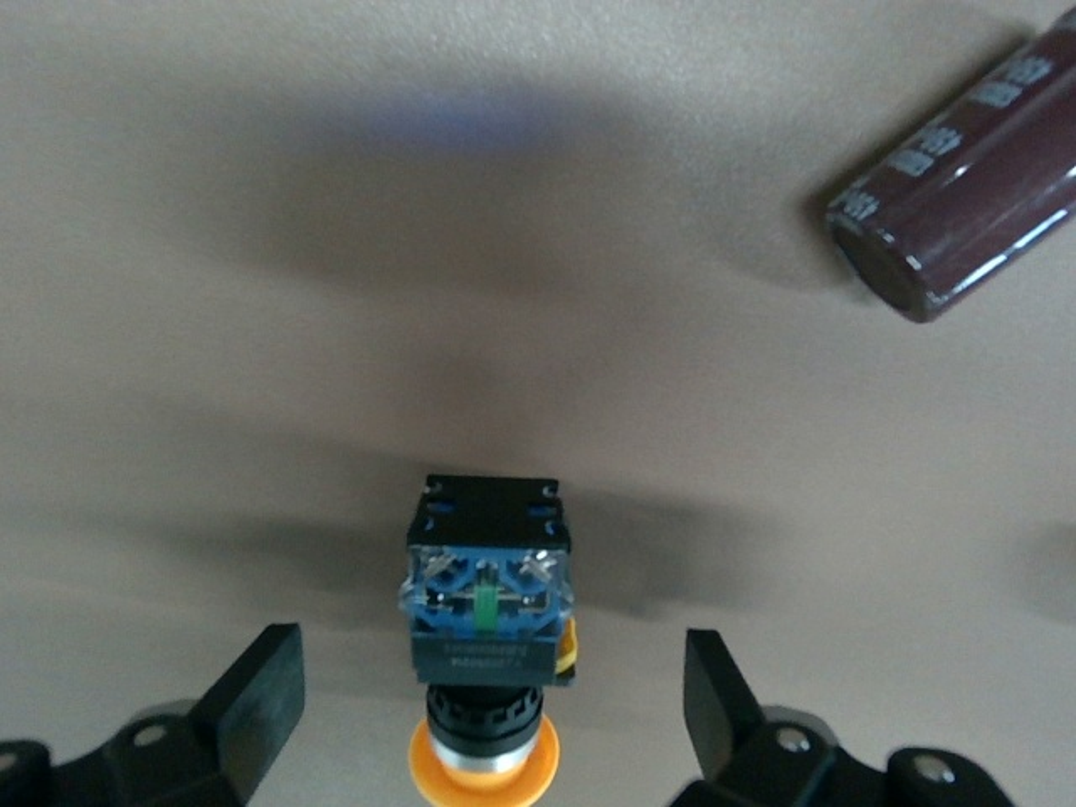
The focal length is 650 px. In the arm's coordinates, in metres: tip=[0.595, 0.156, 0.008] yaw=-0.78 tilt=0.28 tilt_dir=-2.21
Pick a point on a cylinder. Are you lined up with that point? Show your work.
Cylinder: pixel (959, 195)
Spot straight below the gripper: (499, 642)
Error right in the picture ~ 0.081 m
Error up in the picture ~ 0.108 m
Picture right, in the arm's axes = (cos(yaw), sin(yaw)) = (cos(-0.78), sin(-0.78)) = (0.711, -0.703)
Picture up, in the arm's axes = (-sin(yaw), cos(yaw)) = (0.703, 0.711)
Move = error right * picture right + error up * picture up = 0.081 * (0.711, -0.703) + 0.108 * (0.703, 0.711) = (0.134, 0.020) m
New position = tip + move = (0.595, 0.156) + (0.134, 0.020) = (0.729, 0.176) m
Length of the move = sqrt(0.134**2 + 0.020**2) = 0.135 m
Lined up (within 0.02 m)? 0.135 >= 0.02, so no
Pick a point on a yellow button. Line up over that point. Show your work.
Yellow button: pixel (488, 599)
Spot straight below the gripper: (499, 642)
Error right in the picture ~ -0.002 m
Error up in the picture ~ 0.028 m
Picture right, in the arm's axes = (cos(yaw), sin(yaw)) = (cos(-0.78), sin(-0.78)) = (0.711, -0.703)
Picture up, in the arm's axes = (-sin(yaw), cos(yaw)) = (0.703, 0.711)
Move = error right * picture right + error up * picture up = -0.002 * (0.711, -0.703) + 0.028 * (0.703, 0.711) = (0.018, 0.021) m
New position = tip + move = (0.595, 0.156) + (0.018, 0.021) = (0.613, 0.177) m
Length of the move = sqrt(0.018**2 + 0.021**2) = 0.028 m
Lined up to begin with (within 0.02 m)? 0.028 >= 0.02, so no
